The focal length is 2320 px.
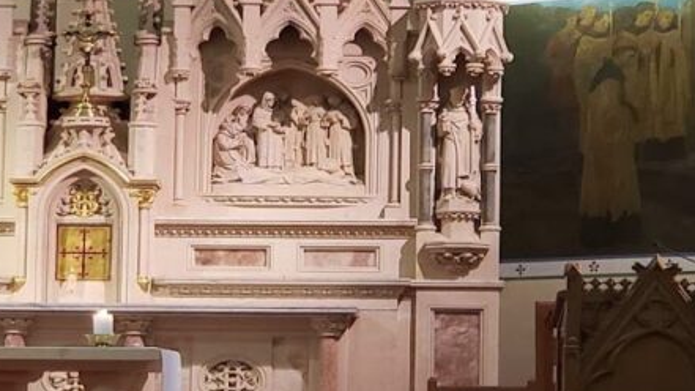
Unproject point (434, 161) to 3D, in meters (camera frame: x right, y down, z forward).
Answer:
(0.61, -0.24, 16.46)

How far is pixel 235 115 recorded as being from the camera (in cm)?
1670

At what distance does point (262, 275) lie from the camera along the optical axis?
1640cm

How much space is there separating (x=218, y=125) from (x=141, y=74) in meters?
0.68

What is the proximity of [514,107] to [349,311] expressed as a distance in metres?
3.35

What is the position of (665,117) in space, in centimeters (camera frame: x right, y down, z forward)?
(243, -60, 1797)

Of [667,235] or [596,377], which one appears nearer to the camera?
[596,377]

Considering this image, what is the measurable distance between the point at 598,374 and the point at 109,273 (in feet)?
19.7

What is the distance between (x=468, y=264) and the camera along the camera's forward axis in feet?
53.5

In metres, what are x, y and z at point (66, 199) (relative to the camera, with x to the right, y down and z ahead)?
(-1.99, 0.03, 16.39)

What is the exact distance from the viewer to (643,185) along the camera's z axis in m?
18.0

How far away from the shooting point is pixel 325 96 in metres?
16.8

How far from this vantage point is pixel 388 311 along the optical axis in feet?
53.7

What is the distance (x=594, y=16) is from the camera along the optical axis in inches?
723

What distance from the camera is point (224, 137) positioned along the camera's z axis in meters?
16.7

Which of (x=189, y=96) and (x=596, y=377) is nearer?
(x=596, y=377)

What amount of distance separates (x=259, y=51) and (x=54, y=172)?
170 cm

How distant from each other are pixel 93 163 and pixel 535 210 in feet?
12.8

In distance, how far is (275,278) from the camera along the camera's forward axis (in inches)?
644

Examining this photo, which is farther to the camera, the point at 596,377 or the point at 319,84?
the point at 319,84

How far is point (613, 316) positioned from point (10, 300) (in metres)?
6.25
